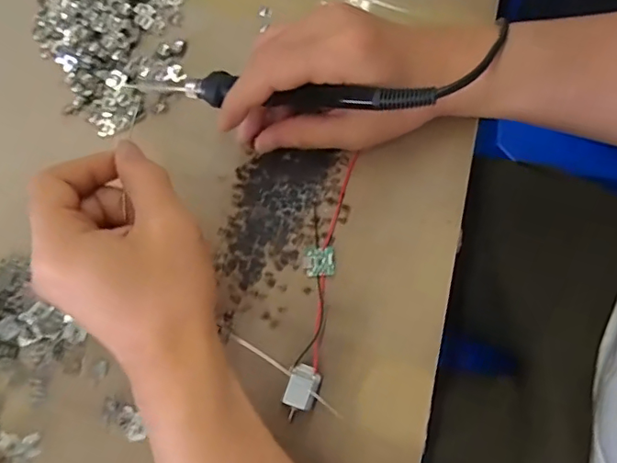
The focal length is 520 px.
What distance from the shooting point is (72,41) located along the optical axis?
0.385 meters

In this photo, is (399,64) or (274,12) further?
(274,12)

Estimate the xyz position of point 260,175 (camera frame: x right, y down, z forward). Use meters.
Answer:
(-0.033, -0.038, 0.354)

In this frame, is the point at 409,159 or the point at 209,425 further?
the point at 409,159

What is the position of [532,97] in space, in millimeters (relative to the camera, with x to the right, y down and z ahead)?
(145, -86, 336)

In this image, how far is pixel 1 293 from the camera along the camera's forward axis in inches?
13.08

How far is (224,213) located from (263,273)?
0.160 feet

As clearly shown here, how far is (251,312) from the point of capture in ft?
1.075

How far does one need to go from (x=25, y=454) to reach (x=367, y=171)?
0.273 metres

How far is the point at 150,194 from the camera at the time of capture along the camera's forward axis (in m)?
0.258

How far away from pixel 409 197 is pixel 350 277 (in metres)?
0.066

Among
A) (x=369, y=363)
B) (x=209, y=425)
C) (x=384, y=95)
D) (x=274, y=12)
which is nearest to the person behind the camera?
(x=209, y=425)

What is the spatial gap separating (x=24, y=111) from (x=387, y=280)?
11.46 inches

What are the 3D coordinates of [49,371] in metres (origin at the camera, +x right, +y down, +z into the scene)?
(-0.160, 0.086, 0.321)

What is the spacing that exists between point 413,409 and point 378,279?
7.9 centimetres

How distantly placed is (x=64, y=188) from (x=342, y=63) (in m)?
0.160

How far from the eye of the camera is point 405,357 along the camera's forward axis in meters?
0.316

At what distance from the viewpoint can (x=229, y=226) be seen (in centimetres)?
34.4

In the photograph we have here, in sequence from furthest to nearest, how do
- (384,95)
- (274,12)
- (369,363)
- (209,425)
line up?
(274,12), (369,363), (384,95), (209,425)

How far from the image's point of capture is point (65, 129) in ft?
1.230

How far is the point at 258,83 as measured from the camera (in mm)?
300

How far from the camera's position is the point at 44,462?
12.18 inches

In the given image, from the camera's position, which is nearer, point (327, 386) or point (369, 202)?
point (327, 386)
